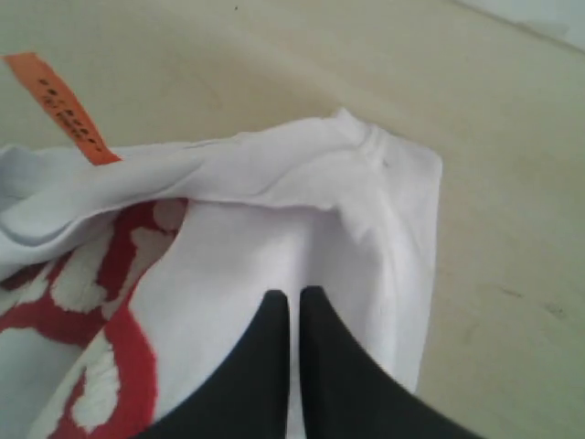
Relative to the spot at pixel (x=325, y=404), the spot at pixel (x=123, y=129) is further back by 19.3 cm.
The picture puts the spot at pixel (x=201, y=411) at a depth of 6.6 cm.
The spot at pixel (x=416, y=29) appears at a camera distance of 23.0 cm.
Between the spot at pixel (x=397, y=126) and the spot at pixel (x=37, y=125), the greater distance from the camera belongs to the spot at pixel (x=37, y=125).
